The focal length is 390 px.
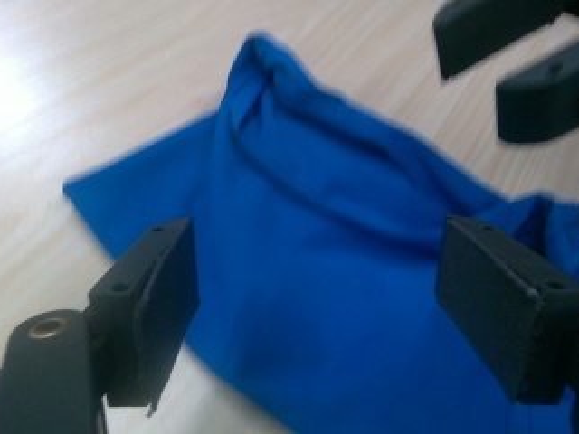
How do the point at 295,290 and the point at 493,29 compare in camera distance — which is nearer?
the point at 493,29

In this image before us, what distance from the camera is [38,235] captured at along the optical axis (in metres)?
0.164

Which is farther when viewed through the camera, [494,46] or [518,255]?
[494,46]

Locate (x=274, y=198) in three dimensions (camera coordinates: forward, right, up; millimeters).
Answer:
(187, -7, 9)

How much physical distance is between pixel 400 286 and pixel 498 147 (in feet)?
0.426

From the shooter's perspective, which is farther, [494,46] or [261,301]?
[261,301]

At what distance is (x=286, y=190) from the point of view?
19.0 cm

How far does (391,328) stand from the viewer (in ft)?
0.523

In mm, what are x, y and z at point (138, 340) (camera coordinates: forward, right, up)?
(63, -25, -20)

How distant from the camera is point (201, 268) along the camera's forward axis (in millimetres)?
163

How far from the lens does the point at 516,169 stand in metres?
0.233

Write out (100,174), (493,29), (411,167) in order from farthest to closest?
(411,167) → (100,174) → (493,29)

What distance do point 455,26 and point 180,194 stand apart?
126mm

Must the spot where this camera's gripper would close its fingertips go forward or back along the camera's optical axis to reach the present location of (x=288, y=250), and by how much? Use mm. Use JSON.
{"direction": "forward", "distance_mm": 58}

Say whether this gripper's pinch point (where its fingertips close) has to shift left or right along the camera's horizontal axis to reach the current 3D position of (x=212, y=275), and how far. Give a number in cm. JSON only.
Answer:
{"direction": "left", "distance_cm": 3.9}

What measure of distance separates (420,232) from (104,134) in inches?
6.60

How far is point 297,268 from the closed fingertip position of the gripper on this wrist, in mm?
56

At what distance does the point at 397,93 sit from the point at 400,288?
0.147 metres

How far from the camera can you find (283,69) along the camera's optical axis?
22.2cm

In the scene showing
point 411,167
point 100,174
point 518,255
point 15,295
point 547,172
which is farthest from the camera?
point 547,172

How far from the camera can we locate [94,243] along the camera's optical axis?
16.6cm

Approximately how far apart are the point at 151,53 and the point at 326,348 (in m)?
0.212

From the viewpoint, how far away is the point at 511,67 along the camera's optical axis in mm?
300

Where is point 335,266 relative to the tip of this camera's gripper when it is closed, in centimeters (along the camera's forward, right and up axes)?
(5.8, 1.3, -1.4)

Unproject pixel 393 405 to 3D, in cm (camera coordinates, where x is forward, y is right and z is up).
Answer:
(14.3, 3.8, -6.9)

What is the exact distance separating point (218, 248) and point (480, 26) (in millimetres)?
125

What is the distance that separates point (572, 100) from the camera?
89 mm
